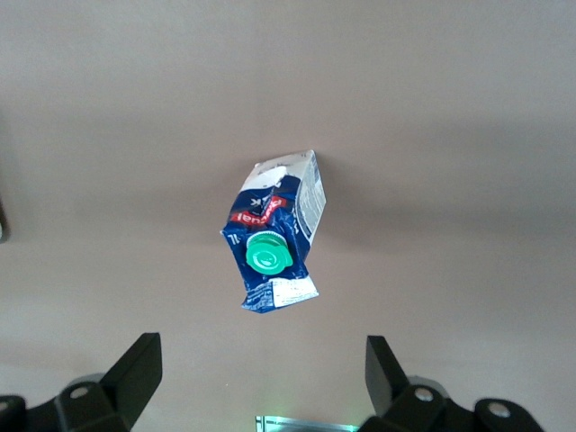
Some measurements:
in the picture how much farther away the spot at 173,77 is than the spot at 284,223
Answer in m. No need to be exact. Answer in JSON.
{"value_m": 0.14}
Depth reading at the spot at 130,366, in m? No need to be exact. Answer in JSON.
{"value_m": 0.12}
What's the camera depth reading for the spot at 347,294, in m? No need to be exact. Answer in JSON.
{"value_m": 0.50}
